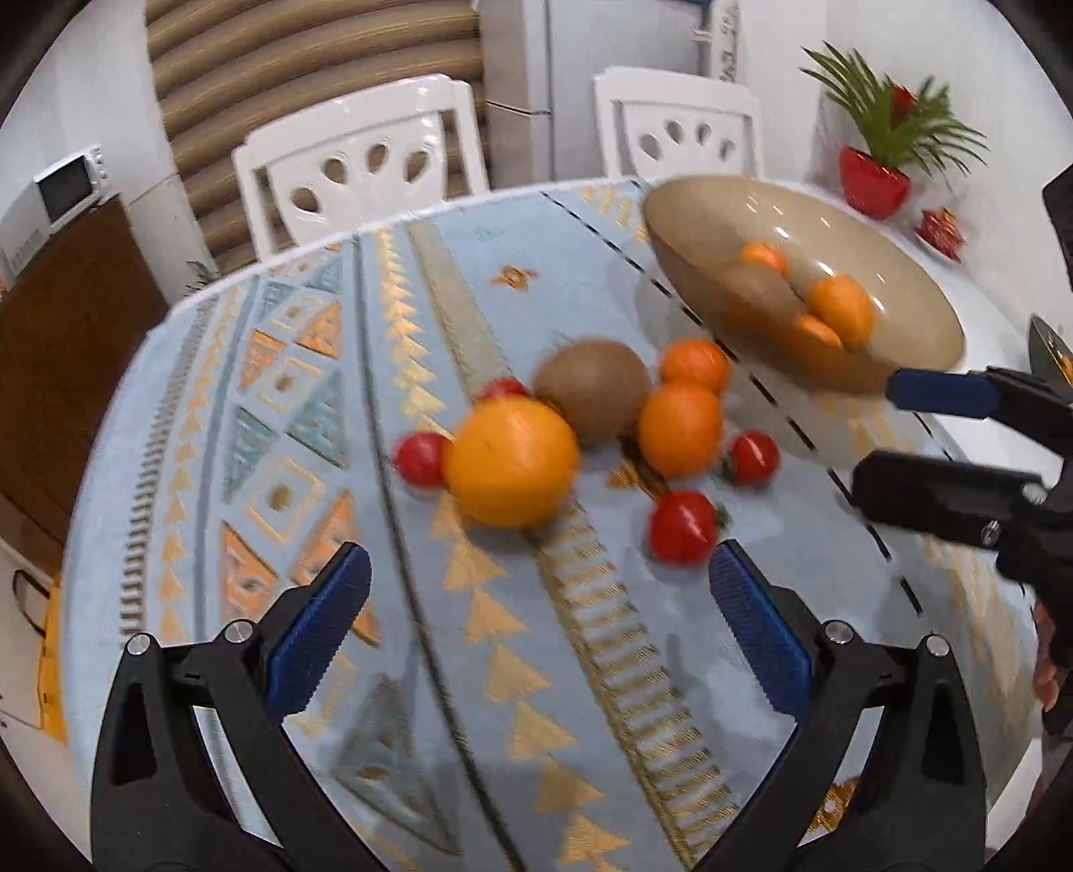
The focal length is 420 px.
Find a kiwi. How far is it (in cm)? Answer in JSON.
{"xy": [594, 383], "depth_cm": 18.4}
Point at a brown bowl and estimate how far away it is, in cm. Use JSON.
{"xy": [702, 219], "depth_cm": 31.3}
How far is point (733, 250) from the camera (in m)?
0.328
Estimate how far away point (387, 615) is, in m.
0.164
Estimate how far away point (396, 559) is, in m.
0.181
